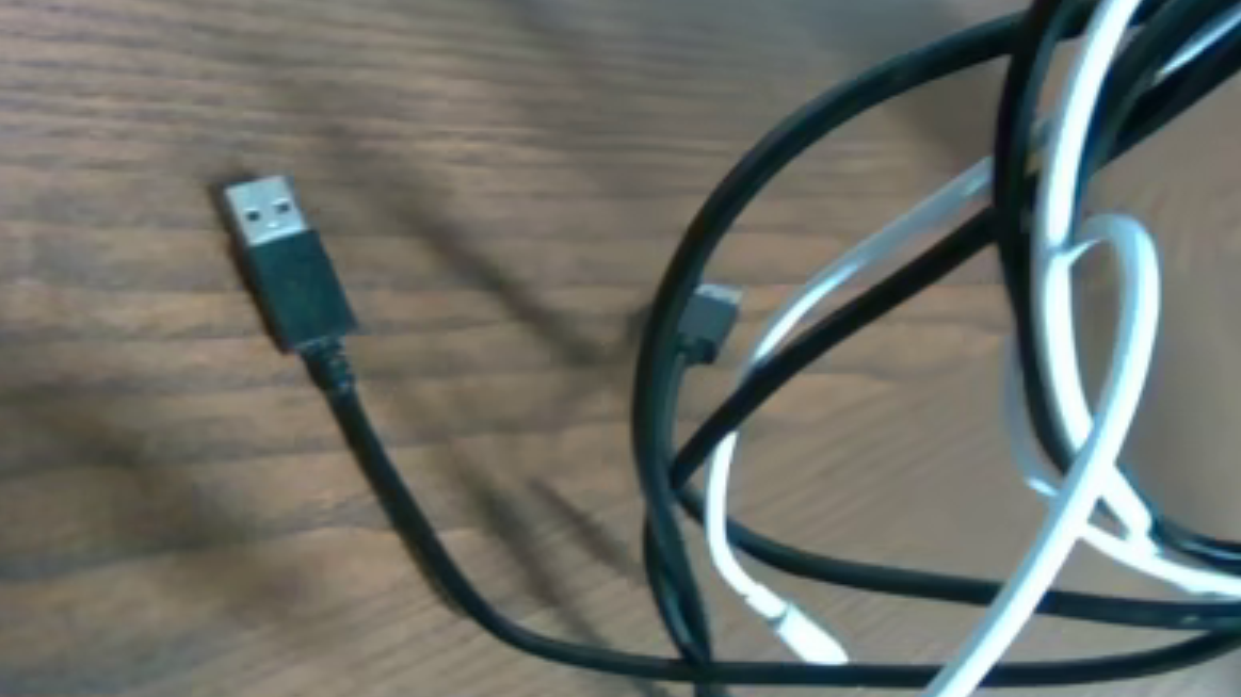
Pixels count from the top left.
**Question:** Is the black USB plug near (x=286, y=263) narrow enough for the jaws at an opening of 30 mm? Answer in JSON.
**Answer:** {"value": true}

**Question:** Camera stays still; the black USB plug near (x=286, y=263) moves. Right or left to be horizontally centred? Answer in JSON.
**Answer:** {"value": "right"}

